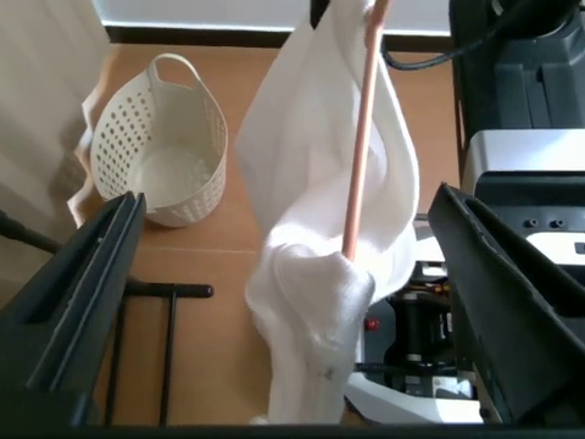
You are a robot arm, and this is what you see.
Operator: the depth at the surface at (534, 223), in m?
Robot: about 0.449 m
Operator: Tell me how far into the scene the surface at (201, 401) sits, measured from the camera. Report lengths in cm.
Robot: about 114.3 cm
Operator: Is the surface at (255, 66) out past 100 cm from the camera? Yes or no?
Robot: yes
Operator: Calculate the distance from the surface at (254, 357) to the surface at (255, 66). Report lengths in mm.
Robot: about 1027 mm
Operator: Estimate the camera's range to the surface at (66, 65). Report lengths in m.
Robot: about 1.128 m
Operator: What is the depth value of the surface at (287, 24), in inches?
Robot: about 54.7 in
